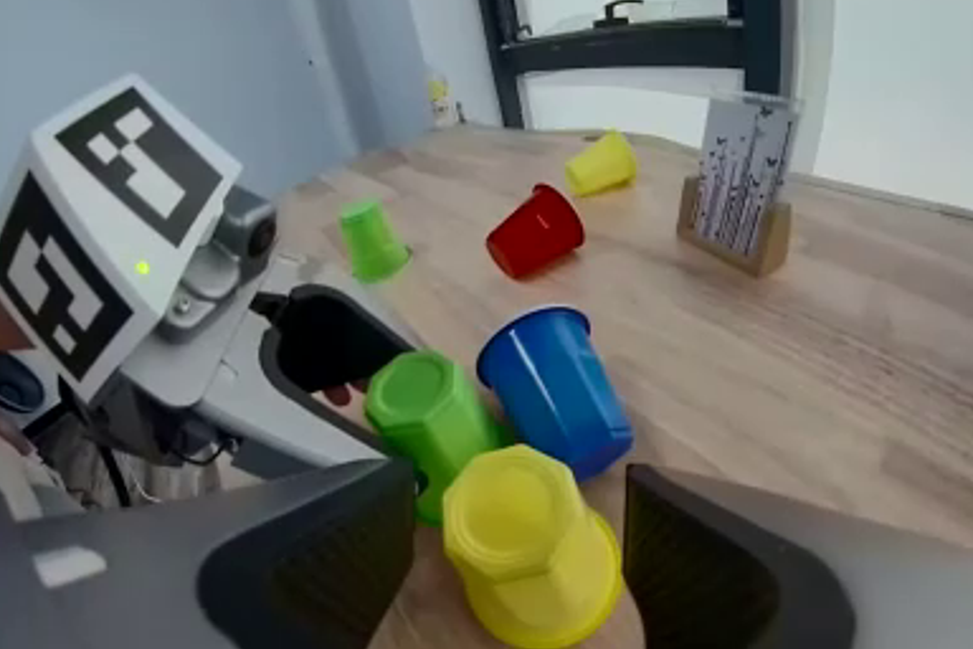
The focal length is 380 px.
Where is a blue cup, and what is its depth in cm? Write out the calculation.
Location: (540, 363)
Endpoints: (513, 320), (613, 460)
Span in the image = √((613 - 513)² + (460 - 320)²) = 172 px
Real span ≈ 8.8 cm
Distance from the camera = focal length × real span / span in the image = 380 × 8.8 / 172 = 19.4 cm
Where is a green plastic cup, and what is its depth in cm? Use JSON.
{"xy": [421, 404], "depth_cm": 15.9}
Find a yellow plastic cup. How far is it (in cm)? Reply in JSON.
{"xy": [533, 556], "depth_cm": 10.0}
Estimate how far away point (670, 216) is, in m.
0.412
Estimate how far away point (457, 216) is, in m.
0.520
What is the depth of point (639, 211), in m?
0.433
